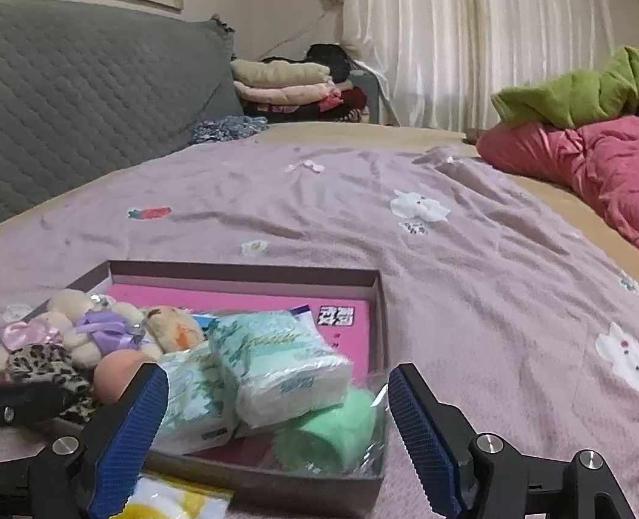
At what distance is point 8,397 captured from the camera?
0.333 ft

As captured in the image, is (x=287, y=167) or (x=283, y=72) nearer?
(x=287, y=167)

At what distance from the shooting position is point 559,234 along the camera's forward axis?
1.562ft

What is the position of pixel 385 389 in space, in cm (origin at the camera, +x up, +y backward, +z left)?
(-6.9, -19.1, -3.7)

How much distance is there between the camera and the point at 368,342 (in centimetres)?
28.8

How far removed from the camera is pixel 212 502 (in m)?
0.15

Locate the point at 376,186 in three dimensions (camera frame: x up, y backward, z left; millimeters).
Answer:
(129, -653, -102)

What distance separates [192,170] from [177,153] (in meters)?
0.22

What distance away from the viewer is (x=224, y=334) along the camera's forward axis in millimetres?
191

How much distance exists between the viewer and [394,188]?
0.64m

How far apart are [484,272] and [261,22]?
2.83 meters

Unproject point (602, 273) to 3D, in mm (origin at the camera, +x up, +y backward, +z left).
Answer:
(-14, -384, -371)

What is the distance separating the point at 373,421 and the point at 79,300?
0.23m

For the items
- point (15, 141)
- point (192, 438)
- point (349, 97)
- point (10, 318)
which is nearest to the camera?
point (192, 438)

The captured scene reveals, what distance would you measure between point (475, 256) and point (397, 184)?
29.0cm

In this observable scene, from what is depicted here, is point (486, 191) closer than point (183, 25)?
Yes

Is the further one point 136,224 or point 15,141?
point 15,141

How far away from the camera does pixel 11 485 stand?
0.05 m

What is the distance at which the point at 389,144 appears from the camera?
3.740 feet

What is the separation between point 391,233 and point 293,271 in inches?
6.43

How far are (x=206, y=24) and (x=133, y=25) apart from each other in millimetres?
725

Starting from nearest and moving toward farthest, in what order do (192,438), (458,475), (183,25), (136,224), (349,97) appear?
1. (458,475)
2. (192,438)
3. (136,224)
4. (183,25)
5. (349,97)

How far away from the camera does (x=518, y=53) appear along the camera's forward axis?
86.46 inches
